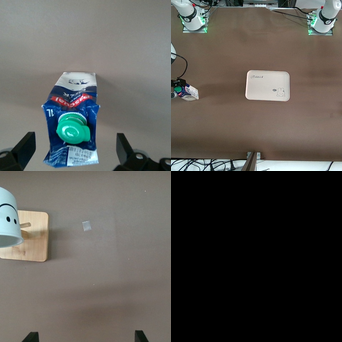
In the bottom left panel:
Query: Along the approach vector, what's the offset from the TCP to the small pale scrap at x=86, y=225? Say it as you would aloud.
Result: three hundred eighty-two millimetres
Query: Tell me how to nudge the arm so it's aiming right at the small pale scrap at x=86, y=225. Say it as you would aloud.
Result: left: twenty-seven millimetres, up: one hundred eighty-five millimetres
